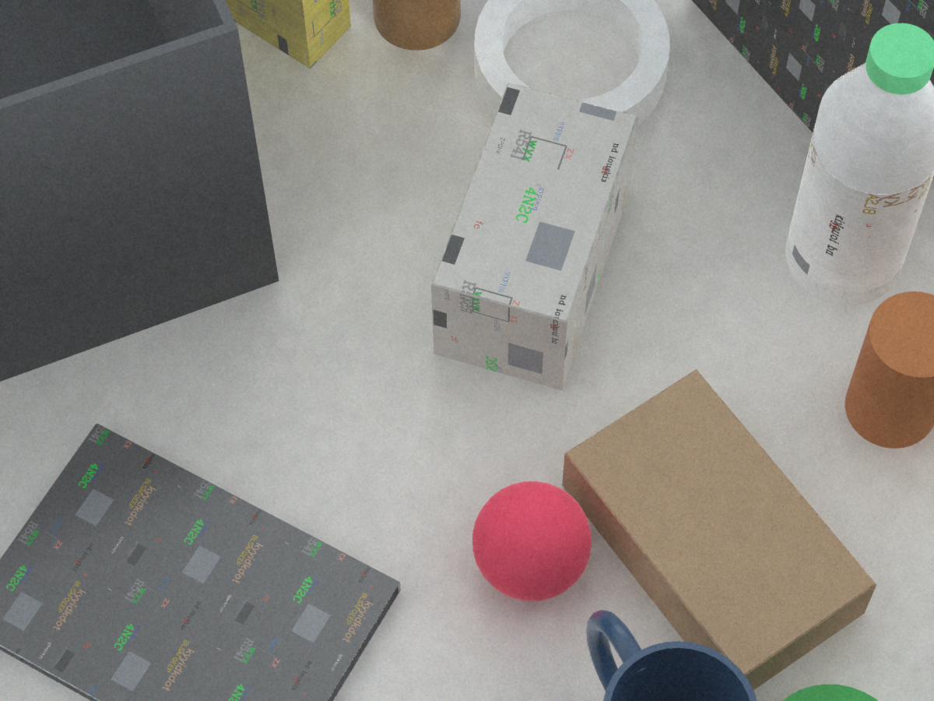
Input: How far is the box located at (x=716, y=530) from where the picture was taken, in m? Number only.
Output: 1.029
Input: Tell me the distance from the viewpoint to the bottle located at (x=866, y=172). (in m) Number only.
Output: 1.020
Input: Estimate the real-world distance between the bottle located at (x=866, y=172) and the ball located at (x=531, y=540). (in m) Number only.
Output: 0.231
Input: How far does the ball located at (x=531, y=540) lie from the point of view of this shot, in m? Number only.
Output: 1.010
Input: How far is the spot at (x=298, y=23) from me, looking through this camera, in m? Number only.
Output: 1.167
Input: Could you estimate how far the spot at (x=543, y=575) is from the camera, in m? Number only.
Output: 1.014
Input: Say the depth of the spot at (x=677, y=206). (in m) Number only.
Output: 1.158
